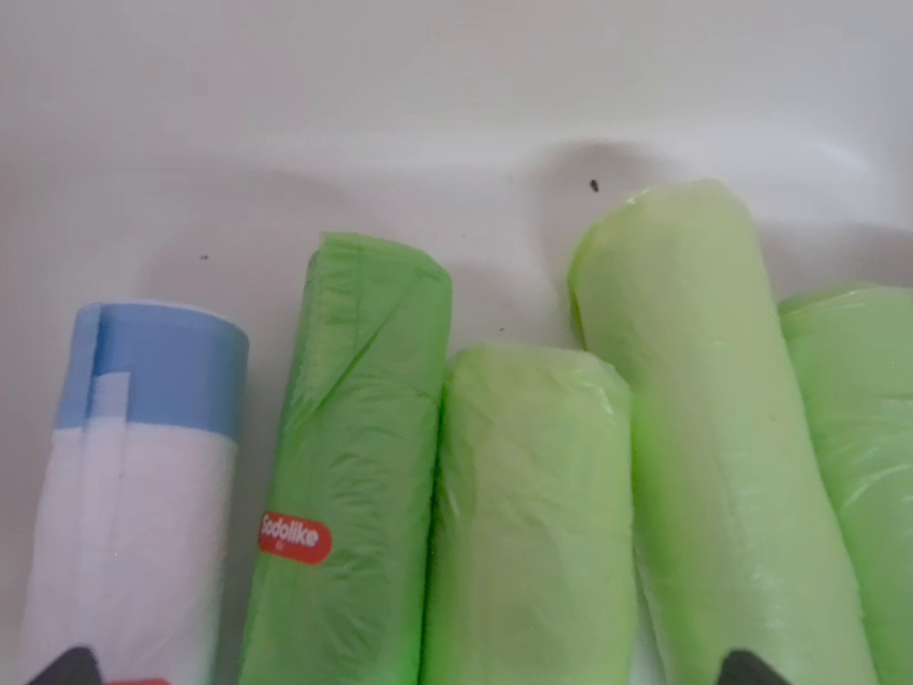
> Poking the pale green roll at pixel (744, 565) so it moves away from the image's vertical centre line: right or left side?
left
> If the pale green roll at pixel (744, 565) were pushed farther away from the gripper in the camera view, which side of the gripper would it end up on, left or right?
right
